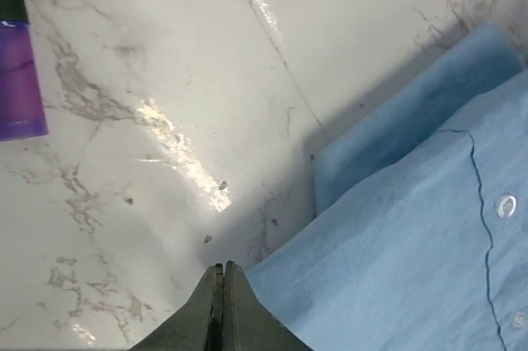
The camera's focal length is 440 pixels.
To line up with the gripper, the blue cloth at pixel (x=413, y=268) should be shifted sideways, as seen in the image, to the left.
The side of the image the button at pixel (x=506, y=207) must move toward to reach the blue cloth at pixel (x=413, y=268) is the left.
Vertical direction of the blue cloth at pixel (x=413, y=268) from the button at pixel (x=506, y=207) in the frame: down
